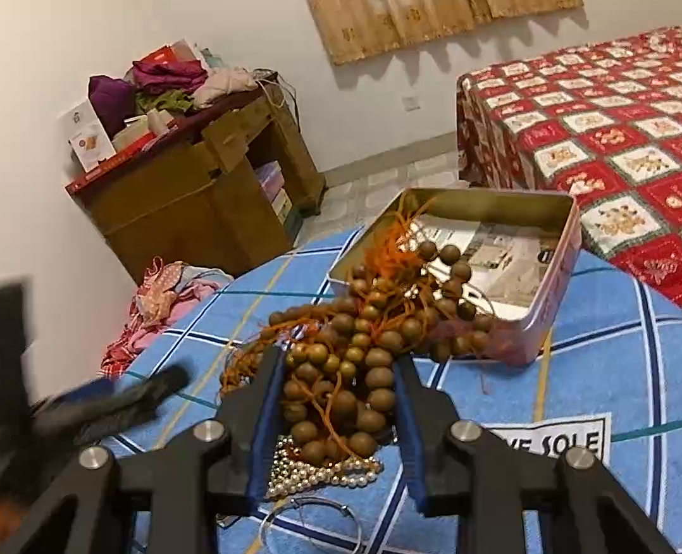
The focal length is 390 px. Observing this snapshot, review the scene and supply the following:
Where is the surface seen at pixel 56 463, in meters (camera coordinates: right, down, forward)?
(-0.142, 0.097, 0.140)

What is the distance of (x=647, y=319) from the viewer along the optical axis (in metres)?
0.203

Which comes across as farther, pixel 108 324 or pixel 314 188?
pixel 314 188

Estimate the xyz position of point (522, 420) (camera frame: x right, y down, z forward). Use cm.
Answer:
(11.6, 9.3, 21.7)

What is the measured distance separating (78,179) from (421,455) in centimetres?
152.7

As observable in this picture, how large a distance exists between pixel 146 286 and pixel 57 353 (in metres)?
0.405

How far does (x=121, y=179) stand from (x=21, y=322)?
1229mm

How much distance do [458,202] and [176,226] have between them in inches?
44.43

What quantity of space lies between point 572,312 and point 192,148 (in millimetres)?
1139

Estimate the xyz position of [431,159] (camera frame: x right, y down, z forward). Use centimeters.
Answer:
(52.8, -68.3, 214.8)

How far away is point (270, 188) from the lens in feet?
5.464

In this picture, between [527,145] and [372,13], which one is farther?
[372,13]

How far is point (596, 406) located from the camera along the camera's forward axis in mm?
191

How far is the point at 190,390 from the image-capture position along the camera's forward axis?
0.371 meters

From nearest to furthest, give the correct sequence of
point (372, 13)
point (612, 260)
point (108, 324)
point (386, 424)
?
point (386, 424) < point (612, 260) < point (108, 324) < point (372, 13)

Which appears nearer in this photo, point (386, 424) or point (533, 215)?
point (386, 424)

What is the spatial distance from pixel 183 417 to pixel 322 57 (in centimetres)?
207.8

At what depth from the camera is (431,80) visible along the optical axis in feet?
6.336

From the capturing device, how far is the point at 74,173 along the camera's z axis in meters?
1.222

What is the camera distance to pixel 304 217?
215.9 cm

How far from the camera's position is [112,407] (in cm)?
17.5

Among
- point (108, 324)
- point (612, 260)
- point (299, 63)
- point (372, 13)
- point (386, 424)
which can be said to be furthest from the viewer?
point (299, 63)

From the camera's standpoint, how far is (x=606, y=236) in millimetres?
330
